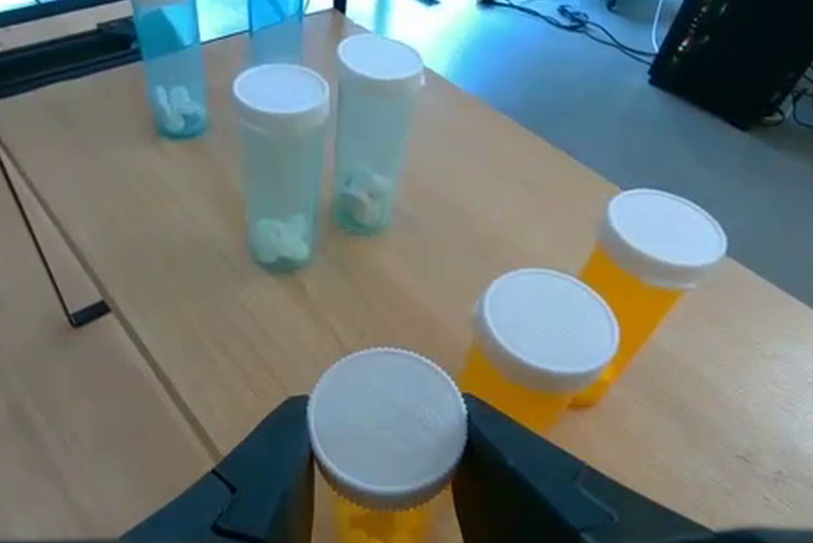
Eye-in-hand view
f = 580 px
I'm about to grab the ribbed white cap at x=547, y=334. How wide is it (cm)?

~2.5 cm

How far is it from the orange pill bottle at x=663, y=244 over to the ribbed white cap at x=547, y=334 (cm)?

~4.3 cm

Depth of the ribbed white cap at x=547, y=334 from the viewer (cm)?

~10.7 cm

